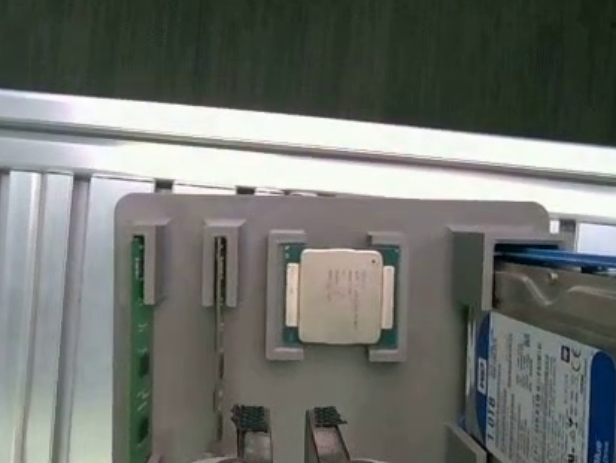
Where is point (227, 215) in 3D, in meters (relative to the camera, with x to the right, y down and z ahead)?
(-0.038, -0.007, 0.278)

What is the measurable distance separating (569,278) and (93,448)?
224 mm

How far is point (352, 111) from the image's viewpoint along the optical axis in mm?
1135

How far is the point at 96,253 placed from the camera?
0.904ft

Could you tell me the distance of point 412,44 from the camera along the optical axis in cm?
115.1

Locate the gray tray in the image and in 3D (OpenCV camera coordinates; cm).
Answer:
(427, 238), at (5.7, 0.3, 28.6)

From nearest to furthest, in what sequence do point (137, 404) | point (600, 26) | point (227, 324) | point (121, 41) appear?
point (137, 404), point (227, 324), point (121, 41), point (600, 26)

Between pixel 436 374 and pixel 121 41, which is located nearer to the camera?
pixel 436 374

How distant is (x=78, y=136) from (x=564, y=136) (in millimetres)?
1093

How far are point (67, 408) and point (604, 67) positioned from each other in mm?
1221

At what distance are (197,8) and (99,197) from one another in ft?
3.06

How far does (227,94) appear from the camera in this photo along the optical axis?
1111mm

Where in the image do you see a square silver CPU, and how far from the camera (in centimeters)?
(334, 297), 26.8 centimeters

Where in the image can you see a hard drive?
(561, 415)

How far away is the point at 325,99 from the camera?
3.707 feet

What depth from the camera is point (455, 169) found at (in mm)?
298

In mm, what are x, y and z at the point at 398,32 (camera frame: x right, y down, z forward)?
(173, -382, 1149)

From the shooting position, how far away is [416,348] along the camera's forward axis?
284 millimetres

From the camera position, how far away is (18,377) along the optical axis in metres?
0.27

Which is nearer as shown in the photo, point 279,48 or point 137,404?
point 137,404
